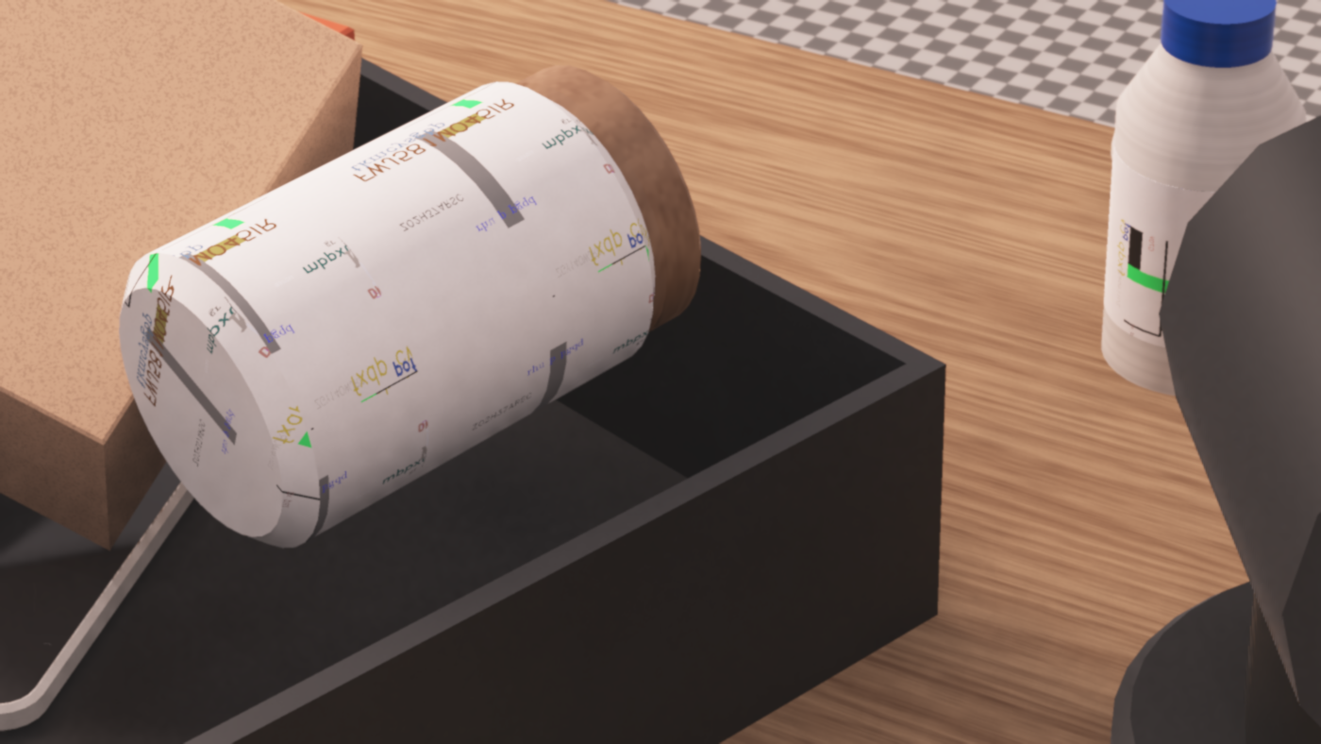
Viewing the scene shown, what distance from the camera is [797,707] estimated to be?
0.821m

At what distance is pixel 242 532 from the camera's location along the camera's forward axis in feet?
2.579

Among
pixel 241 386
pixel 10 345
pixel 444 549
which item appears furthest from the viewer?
pixel 444 549

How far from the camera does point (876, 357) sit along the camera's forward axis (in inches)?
32.32

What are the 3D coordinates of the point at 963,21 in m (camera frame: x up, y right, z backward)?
(0.273, 0.236, -2.610)

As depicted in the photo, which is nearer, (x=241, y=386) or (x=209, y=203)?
(x=241, y=386)

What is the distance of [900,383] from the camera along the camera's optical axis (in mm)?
805

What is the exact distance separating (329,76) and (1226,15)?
23.9 cm

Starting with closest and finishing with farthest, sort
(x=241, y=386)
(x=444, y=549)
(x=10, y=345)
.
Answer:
(x=241, y=386)
(x=10, y=345)
(x=444, y=549)

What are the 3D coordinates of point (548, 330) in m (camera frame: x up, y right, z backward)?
(0.010, -0.026, -0.786)

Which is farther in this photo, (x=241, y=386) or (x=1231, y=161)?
(x=1231, y=161)

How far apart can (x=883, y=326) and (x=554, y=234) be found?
209 mm

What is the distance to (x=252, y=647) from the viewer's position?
0.840 metres

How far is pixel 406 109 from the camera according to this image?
937 millimetres

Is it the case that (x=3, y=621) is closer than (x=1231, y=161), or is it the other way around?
(x=3, y=621)

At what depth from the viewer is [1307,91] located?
2501 millimetres

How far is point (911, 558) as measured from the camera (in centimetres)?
83.4

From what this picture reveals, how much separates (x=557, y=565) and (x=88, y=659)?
0.155 metres

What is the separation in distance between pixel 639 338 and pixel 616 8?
35.7 cm

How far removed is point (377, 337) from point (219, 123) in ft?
0.351

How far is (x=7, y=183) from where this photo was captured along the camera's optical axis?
823 mm

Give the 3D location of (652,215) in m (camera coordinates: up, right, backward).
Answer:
(0.037, -0.002, -0.803)

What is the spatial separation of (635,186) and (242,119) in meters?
0.107
